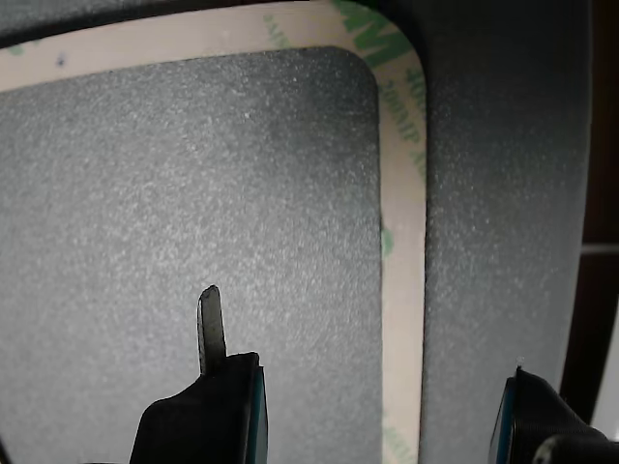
Question: Which is the more distant of the point at (572, 95) and the point at (509, 354)?
Answer: The point at (509, 354).

Question: Camera-to-point at (469, 334) range?
Answer: 18.2 centimetres.

Question: The point at (360, 98) is how far from the camera?
Answer: 15.2 centimetres.

